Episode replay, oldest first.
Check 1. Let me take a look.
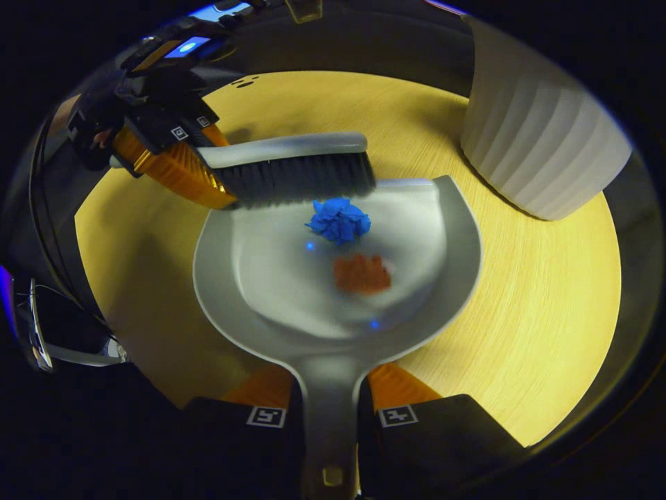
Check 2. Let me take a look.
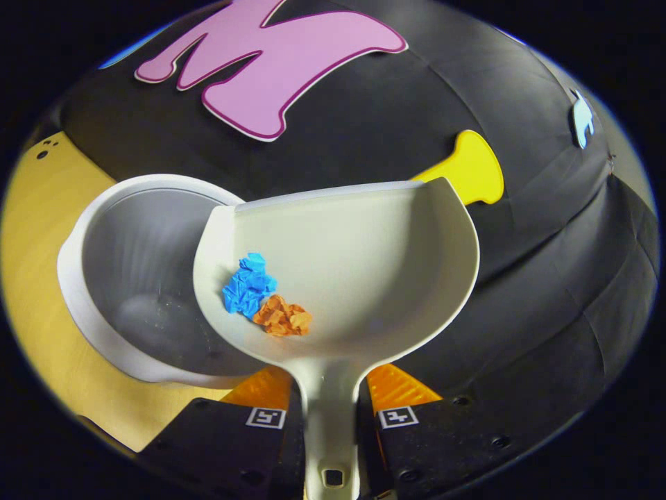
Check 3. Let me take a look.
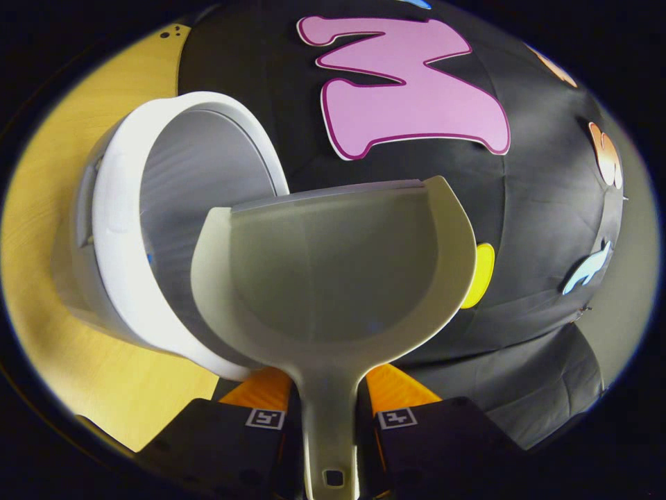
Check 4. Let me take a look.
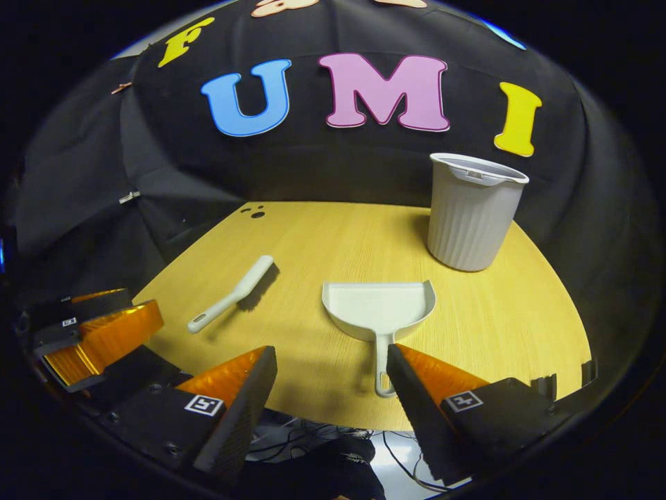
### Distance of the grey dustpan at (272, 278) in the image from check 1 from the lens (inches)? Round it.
About 7in.

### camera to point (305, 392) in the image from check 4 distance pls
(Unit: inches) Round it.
About 9in.

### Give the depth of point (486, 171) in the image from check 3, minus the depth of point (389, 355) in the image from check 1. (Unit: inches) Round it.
6in.

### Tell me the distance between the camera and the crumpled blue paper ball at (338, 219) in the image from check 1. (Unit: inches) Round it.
About 7in.

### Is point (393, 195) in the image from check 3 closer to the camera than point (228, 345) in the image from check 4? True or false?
True.

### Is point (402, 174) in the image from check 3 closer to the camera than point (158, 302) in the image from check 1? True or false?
False.

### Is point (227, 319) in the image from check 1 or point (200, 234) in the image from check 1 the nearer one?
Point (227, 319) in the image from check 1.

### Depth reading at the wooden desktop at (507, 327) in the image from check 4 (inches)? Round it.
About 11in.

